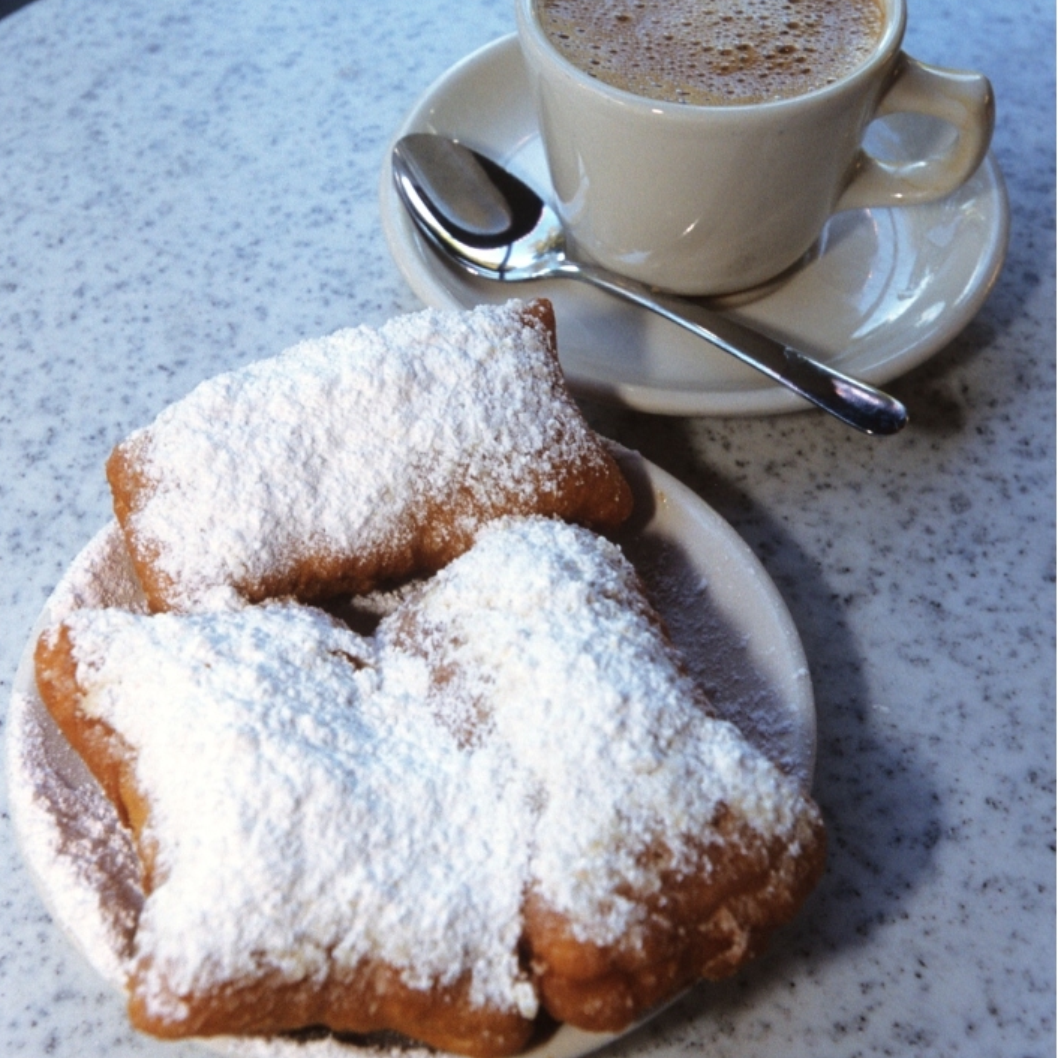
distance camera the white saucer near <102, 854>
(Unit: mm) 359 mm
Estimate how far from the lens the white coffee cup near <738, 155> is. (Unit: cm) 42.7 cm
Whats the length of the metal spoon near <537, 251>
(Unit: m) 0.140 m
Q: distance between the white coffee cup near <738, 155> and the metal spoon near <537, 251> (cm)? 6.9 cm
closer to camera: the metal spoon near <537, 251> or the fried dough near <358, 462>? the fried dough
